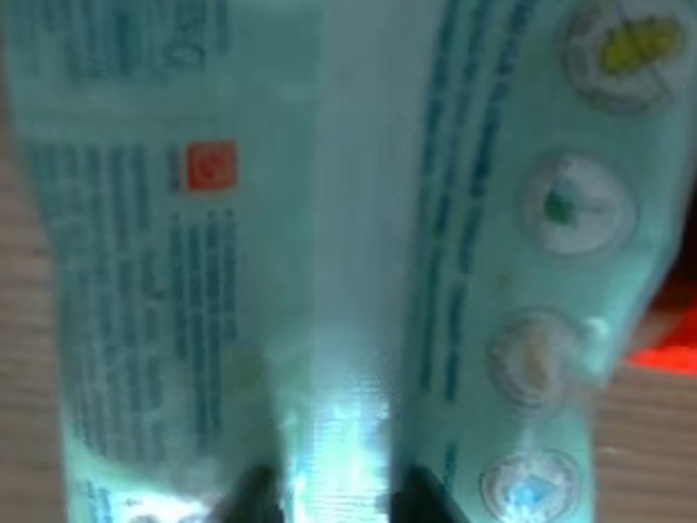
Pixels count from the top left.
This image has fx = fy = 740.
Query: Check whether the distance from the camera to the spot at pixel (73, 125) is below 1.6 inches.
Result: no
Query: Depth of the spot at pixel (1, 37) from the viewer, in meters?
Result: 0.092 meters
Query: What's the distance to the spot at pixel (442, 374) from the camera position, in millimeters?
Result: 91 millimeters
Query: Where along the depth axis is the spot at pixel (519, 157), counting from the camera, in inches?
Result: 3.5 inches
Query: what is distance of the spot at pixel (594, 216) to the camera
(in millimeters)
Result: 90 millimeters
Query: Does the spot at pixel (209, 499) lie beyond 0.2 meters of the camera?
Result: no
